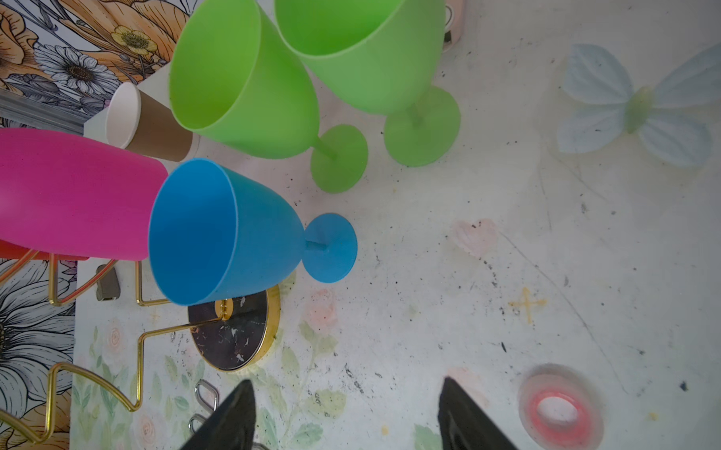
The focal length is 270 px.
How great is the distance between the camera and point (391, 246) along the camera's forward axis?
27.4 centimetres

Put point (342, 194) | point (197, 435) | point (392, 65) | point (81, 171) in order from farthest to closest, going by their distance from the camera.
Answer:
point (342, 194) > point (81, 171) > point (392, 65) > point (197, 435)

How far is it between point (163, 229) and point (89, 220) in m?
0.043

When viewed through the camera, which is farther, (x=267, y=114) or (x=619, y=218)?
(x=619, y=218)

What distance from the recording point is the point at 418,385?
0.810 feet

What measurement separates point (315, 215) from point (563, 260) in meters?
0.238

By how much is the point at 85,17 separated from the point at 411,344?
66.5cm

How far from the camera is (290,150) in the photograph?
207 mm

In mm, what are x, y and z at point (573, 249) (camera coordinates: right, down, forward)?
(164, 19, 215)

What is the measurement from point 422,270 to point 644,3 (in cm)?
24.8

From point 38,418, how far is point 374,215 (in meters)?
0.842

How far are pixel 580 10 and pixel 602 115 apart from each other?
0.278ft

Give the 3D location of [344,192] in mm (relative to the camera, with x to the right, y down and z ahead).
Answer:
(-19, -33, 305)

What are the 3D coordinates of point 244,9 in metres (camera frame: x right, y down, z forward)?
(-0.075, -0.128, 0.174)

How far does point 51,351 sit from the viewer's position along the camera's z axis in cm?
54.7

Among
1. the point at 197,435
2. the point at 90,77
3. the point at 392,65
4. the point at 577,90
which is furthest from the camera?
the point at 90,77

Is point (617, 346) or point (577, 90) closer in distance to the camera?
point (617, 346)

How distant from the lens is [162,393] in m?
0.400

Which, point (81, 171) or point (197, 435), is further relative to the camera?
point (81, 171)

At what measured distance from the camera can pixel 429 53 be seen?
0.488 feet

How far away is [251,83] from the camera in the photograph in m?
0.149

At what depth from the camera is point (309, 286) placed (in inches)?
12.16

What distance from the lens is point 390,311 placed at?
0.875 feet
